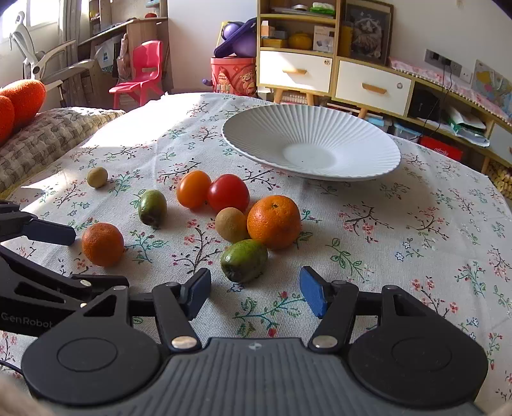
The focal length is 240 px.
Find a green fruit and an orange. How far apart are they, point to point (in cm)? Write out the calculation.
Green fruit: at (242, 262), depth: about 15.4 cm
Orange: at (274, 217), depth: about 16.9 cm
Offset across the image: about 3.7 cm
Depth offset = 16.9 - 15.4 = 1.5 cm
Straight-line distance = sqrt(offset across the image^2 + depth offset^2) = sqrt(3.7^2 + 1.5^2) = 4.0 cm
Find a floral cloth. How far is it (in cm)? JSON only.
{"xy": [429, 228], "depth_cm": 20.8}
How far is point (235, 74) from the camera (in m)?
1.123
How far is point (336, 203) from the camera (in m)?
0.225
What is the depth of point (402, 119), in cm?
99.6
